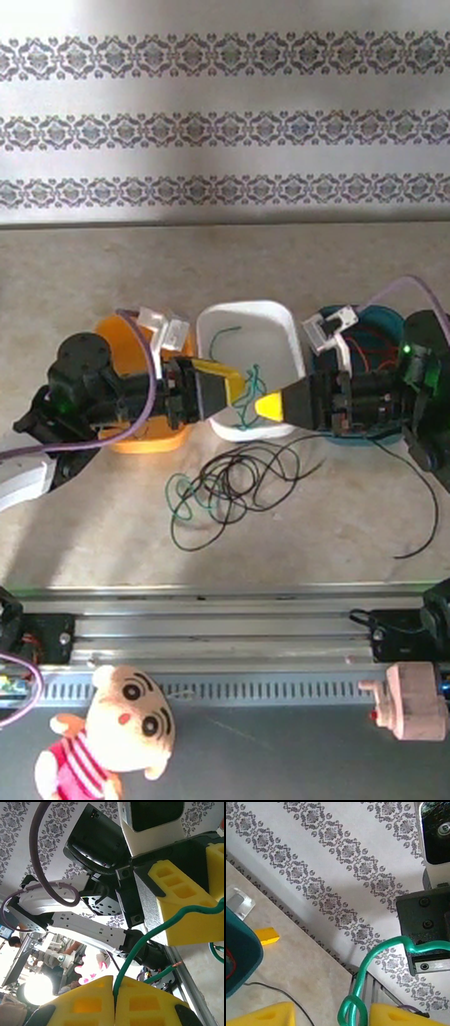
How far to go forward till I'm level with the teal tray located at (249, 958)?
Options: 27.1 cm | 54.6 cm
27.1 cm
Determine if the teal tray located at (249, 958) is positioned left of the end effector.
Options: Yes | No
Yes
